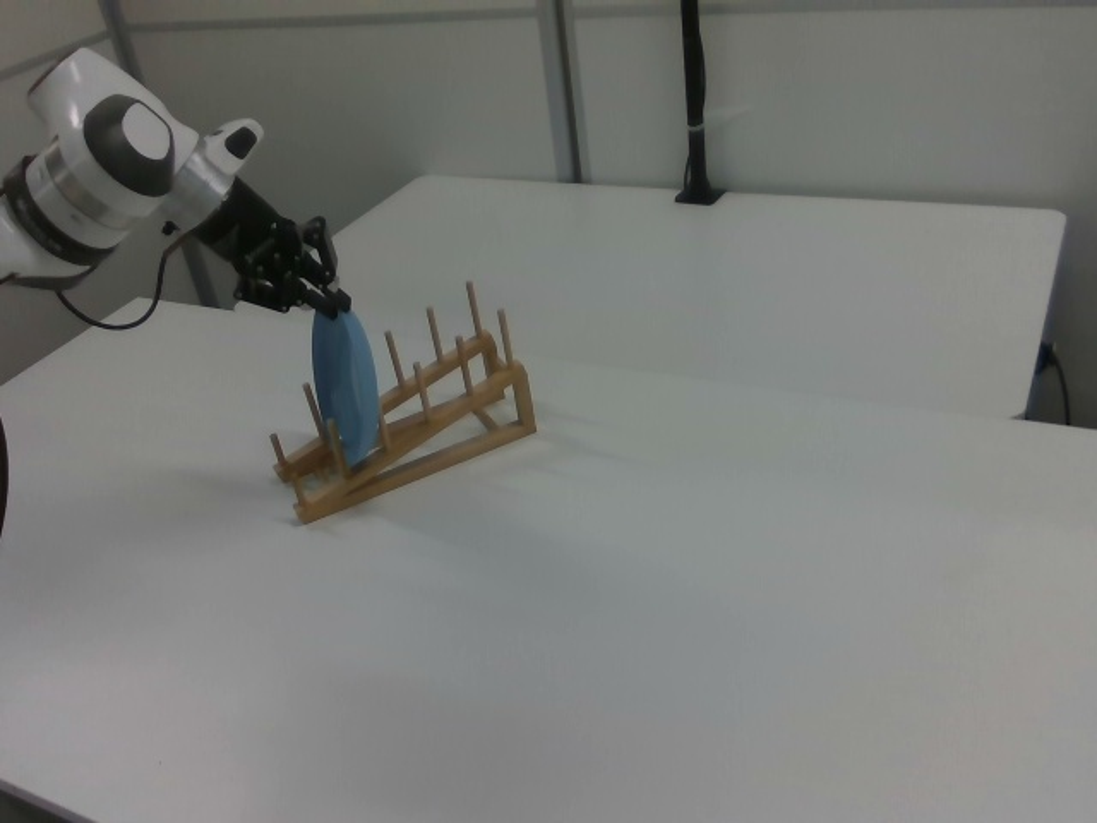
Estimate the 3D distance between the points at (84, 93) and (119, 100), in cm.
2.8
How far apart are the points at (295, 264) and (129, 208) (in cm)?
21.2
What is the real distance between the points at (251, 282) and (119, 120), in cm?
25.5
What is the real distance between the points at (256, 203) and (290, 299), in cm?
12.1
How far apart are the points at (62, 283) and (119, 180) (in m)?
0.129
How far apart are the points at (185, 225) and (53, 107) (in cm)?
15.7
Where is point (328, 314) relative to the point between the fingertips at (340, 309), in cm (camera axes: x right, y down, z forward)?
-1.2, 0.6, -0.8
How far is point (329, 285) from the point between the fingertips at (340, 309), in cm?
4.0
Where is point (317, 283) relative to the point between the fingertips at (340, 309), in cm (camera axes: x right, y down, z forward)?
-1.5, -2.3, -4.2
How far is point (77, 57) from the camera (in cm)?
92.3
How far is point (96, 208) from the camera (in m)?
0.888
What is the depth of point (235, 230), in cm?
103.1
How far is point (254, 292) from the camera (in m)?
1.114
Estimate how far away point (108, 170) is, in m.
0.871
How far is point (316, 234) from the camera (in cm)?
106.5
